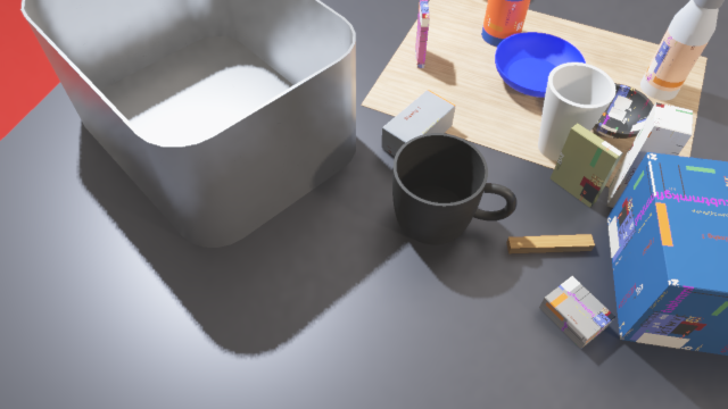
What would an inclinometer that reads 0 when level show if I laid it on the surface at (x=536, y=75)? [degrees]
0°
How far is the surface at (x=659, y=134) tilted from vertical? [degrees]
0°
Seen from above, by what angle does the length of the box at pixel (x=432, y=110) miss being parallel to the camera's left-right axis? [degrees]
49°
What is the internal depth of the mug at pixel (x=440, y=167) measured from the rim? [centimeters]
7.3 centimeters
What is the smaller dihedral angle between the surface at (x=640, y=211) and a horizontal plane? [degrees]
90°
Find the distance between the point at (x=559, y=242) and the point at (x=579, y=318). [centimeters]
8.8 centimeters
